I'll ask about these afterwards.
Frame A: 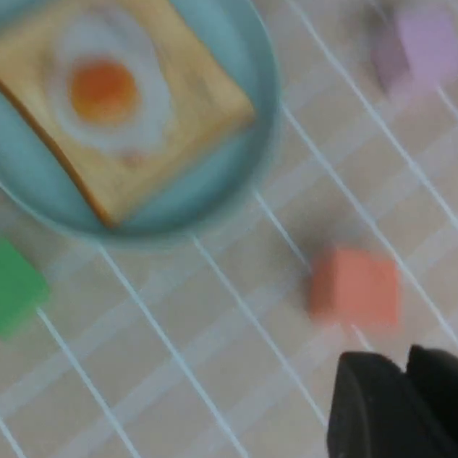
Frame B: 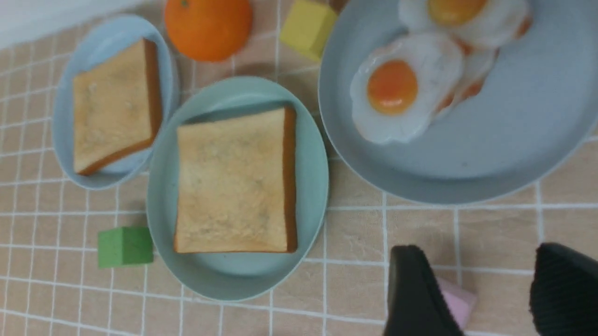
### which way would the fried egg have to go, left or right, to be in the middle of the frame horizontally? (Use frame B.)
left

